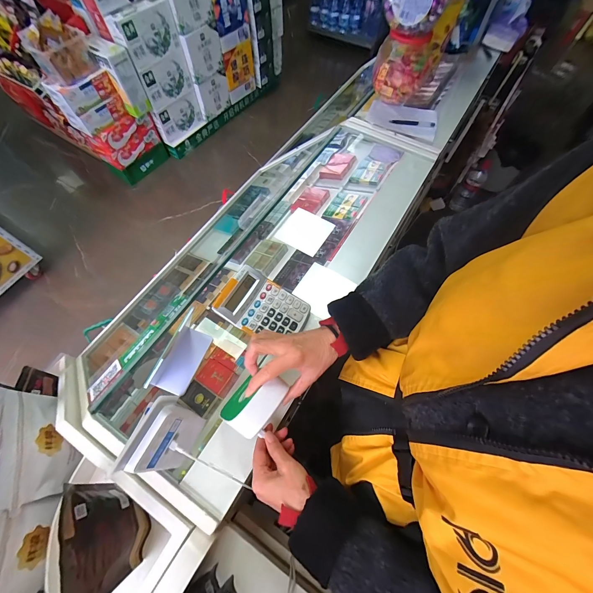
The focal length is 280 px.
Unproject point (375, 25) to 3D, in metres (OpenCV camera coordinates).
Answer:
(0.591, -2.021, 2.113)

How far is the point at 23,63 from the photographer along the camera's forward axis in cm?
127.8

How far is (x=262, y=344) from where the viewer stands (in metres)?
0.38

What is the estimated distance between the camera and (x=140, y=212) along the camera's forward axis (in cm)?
167.3

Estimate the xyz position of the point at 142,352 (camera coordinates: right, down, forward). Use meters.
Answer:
(-0.282, 0.103, 0.517)

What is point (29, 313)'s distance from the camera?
1.40m

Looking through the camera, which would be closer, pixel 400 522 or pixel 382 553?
pixel 382 553

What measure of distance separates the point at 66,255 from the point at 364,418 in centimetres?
177.1

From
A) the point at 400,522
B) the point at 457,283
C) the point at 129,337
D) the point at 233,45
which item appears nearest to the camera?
the point at 457,283

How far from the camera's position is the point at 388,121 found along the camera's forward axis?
74.7 centimetres

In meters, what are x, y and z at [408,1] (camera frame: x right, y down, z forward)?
(0.222, -0.585, 0.561)

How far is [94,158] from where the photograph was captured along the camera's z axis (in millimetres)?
1810

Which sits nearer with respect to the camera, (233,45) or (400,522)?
(400,522)

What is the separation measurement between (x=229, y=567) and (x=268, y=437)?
20.9 centimetres

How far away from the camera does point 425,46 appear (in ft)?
2.21

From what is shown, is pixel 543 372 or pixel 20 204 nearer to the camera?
pixel 543 372

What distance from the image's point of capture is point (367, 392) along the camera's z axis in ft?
1.34

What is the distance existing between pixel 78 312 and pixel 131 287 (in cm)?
26.1

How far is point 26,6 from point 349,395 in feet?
6.62

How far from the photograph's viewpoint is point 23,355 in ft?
4.35

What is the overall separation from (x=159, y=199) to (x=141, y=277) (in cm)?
54.4

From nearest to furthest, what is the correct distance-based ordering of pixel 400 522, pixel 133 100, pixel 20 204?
pixel 400 522 < pixel 133 100 < pixel 20 204

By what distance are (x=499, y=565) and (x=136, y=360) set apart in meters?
0.54
